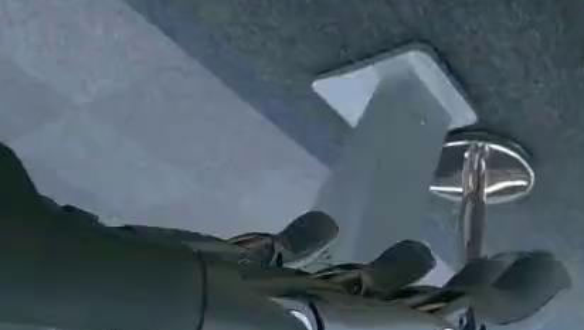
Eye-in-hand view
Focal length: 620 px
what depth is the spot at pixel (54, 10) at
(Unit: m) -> ~1.450 metres.
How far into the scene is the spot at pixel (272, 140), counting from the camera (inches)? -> ~67.8 inches.
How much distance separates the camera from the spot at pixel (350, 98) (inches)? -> ~57.7 inches.
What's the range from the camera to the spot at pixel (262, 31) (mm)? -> ~1385 millimetres.
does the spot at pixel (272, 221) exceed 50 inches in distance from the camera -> Yes.
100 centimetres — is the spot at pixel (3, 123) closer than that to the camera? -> No.
